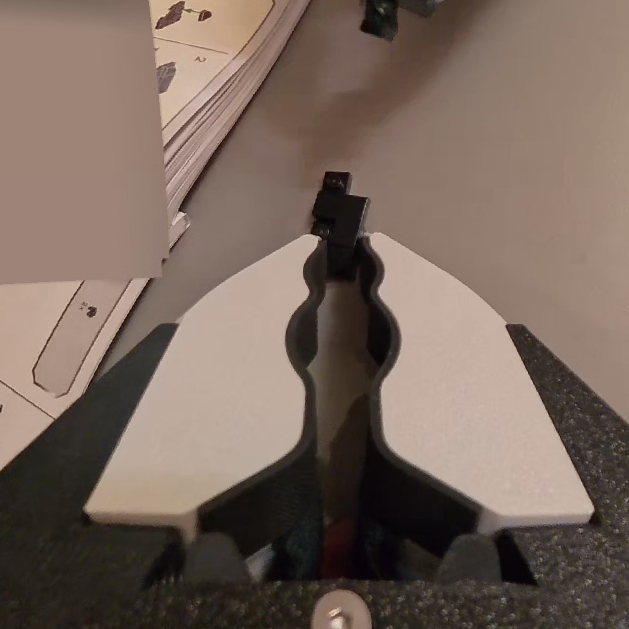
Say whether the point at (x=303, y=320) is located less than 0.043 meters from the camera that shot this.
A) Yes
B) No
B
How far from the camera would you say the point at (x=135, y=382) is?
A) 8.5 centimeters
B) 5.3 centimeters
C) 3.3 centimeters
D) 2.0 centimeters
A
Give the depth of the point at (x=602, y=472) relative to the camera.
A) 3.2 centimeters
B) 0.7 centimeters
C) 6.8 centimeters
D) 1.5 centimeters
C
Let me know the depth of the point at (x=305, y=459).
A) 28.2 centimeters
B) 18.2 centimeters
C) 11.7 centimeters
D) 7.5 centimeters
D
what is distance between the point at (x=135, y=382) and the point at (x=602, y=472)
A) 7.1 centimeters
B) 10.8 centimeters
A
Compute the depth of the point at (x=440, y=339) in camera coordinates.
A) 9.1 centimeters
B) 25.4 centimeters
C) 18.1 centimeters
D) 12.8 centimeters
A
